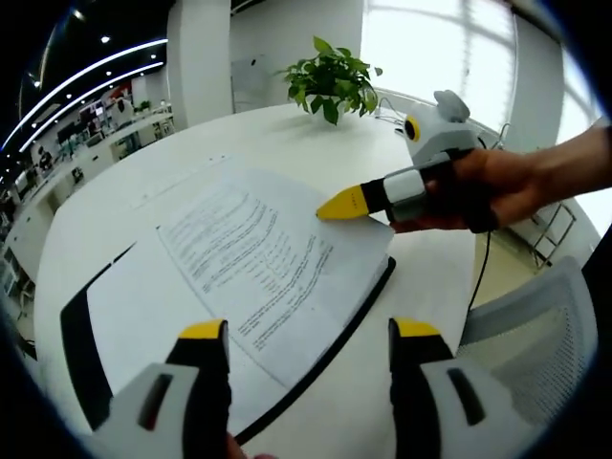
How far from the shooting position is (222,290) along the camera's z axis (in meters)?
0.196

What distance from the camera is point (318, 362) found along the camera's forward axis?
155 mm

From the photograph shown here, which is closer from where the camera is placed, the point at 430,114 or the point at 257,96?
the point at 430,114

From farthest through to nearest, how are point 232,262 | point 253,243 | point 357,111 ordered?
point 357,111 → point 253,243 → point 232,262

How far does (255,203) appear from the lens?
307mm

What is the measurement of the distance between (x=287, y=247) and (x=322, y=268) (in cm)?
5.2

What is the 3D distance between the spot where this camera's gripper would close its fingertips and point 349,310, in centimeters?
8.1

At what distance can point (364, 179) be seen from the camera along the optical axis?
0.402m

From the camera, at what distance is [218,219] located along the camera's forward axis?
27.8 cm

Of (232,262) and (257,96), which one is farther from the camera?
(257,96)

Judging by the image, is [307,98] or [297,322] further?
[307,98]

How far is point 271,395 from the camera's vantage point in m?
0.123

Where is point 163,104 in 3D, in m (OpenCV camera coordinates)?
(-3.829, -3.314, 3.517)

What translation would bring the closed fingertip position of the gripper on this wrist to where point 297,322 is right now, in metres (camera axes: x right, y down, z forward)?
(-0.013, 0.029, 0.060)

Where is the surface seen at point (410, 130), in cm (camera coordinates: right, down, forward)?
(10.9, -10.5, 17.6)

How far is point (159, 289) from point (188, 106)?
272.7cm

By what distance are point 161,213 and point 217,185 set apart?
4.93 inches

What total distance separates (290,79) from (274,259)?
2.514ft

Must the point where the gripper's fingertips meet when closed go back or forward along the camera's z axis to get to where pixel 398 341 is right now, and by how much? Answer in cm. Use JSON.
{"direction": "back", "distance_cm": 3.8}

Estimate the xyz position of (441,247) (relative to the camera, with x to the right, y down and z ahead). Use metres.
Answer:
(0.208, 0.027, 0.266)

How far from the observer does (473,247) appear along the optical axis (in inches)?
10.46

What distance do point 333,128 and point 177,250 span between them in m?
0.682

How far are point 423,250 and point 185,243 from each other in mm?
340

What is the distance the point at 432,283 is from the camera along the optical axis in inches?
8.62

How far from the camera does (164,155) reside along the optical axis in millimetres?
529

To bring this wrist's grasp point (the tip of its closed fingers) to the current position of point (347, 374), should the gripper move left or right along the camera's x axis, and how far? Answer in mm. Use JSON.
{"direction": "right", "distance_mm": 32}

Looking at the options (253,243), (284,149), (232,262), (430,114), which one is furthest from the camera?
(284,149)
